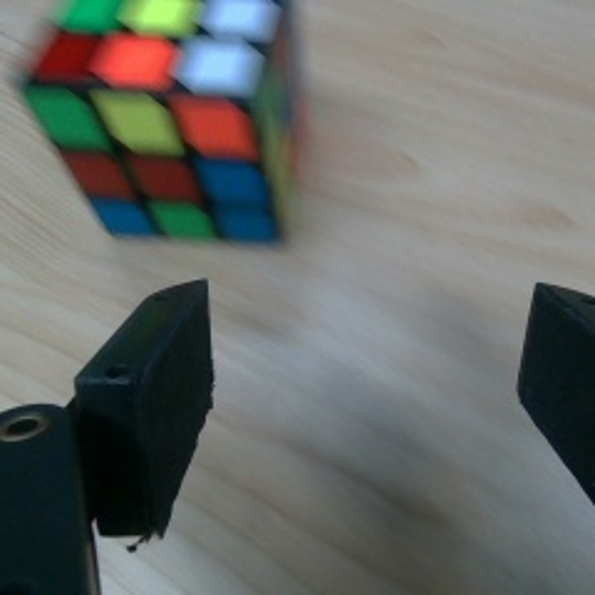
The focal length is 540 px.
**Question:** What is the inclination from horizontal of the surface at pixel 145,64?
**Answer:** 1 degree.

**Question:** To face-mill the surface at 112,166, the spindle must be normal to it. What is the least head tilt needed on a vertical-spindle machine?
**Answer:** 89 degrees.

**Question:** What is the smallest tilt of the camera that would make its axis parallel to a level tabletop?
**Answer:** 60 degrees.

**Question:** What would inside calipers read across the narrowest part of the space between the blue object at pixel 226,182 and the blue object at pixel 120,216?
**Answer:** 2 cm.

